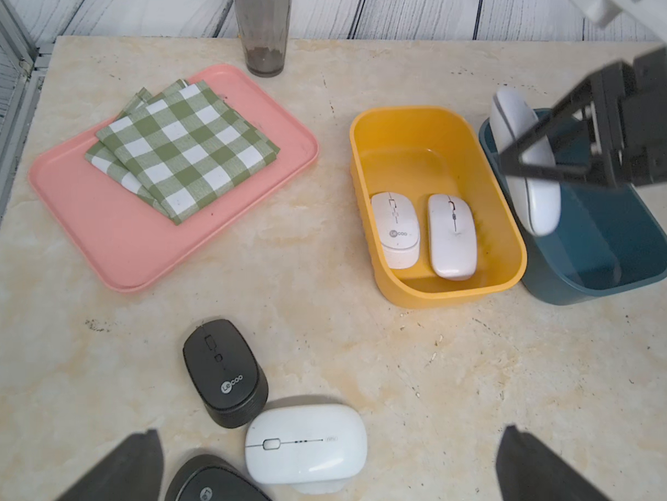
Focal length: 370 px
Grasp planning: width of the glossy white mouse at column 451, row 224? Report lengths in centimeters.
5.5 cm
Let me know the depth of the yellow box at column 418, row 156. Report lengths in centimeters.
50.9 cm
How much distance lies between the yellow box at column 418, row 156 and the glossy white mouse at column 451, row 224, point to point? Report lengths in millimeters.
121 mm
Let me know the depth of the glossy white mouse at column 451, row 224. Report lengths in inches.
16.9 in
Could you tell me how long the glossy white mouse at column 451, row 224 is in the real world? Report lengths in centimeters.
10.0 cm
